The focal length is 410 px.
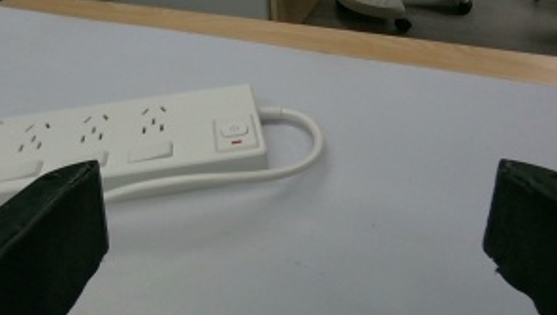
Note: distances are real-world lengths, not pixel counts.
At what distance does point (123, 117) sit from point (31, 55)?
0.23 meters

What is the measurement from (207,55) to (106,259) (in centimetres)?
24.5

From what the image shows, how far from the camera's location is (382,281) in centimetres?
22.1

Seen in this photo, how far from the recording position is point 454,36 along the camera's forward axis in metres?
1.72

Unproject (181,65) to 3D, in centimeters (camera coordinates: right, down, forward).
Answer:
(-9.7, -9.2, 40.4)

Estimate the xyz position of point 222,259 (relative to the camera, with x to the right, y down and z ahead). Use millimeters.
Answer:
(-32, 58, 235)

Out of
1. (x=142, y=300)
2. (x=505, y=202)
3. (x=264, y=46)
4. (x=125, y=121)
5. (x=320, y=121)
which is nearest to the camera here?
(x=505, y=202)

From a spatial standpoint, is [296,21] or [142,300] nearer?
[142,300]

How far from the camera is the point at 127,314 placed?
0.21m

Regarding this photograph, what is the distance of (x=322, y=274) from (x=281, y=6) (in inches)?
59.34

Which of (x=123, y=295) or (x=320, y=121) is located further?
(x=320, y=121)

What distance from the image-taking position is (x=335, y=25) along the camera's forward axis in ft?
5.96

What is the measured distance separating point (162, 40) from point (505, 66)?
358 millimetres

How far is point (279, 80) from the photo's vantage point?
376mm

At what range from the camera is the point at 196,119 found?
0.29 meters

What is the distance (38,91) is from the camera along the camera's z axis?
380 mm

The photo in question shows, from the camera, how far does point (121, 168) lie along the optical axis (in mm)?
259

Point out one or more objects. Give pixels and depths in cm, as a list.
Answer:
- strip (115, 148): 27.5 cm
